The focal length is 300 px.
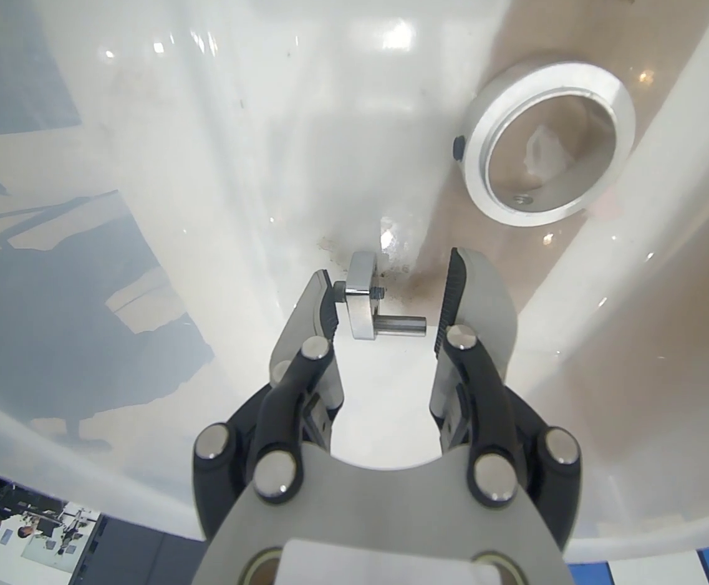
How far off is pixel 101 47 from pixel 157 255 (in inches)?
3.21

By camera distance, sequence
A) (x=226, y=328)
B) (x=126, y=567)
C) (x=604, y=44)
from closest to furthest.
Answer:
(x=604, y=44) → (x=226, y=328) → (x=126, y=567)

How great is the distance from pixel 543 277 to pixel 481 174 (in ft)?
0.234

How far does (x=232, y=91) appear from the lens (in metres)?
0.089

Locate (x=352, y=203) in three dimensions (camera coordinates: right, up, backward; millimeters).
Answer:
(1, 34, -113)

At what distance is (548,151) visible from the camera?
0.089m

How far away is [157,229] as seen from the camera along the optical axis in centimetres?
12.8

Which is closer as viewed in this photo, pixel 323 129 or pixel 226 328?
pixel 323 129

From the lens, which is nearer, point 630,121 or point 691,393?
point 630,121

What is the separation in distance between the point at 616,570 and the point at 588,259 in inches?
180.69

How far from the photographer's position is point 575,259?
0.121 meters

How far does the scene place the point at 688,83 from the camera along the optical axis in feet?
0.225

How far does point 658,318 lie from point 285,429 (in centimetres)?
16.4

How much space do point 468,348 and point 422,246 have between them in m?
0.055

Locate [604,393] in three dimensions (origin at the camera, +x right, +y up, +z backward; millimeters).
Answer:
(135, -55, -148)

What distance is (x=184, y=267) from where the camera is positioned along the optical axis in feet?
0.472

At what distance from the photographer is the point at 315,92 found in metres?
0.086

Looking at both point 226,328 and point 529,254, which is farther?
point 226,328

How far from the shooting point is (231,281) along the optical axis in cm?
15.1

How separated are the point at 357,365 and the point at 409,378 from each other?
39 mm

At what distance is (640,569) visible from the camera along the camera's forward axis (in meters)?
2.517

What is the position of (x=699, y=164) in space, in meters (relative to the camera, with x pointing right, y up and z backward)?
(0.122, 0.045, -0.085)

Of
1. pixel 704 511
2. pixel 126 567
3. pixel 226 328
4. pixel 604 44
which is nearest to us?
pixel 604 44
